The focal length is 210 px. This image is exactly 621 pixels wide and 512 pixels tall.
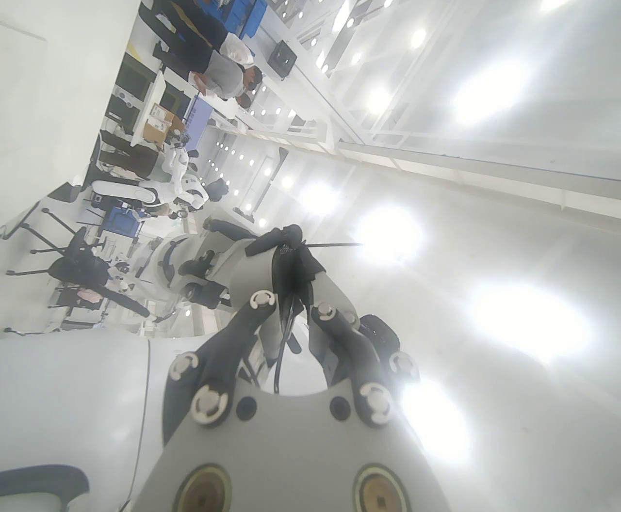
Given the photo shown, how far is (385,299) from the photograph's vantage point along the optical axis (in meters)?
4.645

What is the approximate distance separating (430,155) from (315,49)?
3200 millimetres

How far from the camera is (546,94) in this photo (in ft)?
10.507

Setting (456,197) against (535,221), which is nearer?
(535,221)

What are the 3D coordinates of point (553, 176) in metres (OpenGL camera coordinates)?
(3.451, 1.050, -2.929)

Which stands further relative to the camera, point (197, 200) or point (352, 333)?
point (197, 200)

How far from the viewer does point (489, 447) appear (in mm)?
3454

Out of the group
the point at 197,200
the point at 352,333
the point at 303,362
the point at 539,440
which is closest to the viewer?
the point at 352,333

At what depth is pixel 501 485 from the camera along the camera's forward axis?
333.4 cm

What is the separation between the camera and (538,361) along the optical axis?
3.180 metres

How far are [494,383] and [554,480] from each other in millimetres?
1234

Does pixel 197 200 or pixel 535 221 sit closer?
pixel 197 200

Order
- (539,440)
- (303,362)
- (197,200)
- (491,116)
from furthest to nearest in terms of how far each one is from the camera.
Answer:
(491,116)
(539,440)
(197,200)
(303,362)

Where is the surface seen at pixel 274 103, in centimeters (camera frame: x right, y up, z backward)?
(-63.8, 400.6, -575.0)

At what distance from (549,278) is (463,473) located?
3489 mm

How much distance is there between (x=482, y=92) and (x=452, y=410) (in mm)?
5531

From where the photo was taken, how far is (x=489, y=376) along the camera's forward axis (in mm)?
3521

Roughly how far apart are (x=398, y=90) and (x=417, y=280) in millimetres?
3877

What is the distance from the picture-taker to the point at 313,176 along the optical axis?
5.758m

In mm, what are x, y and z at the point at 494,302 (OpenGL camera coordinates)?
(3207, -787, -3547)

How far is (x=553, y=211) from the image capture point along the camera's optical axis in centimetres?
315.9

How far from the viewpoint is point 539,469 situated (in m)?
3.098

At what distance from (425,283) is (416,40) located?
14.981ft
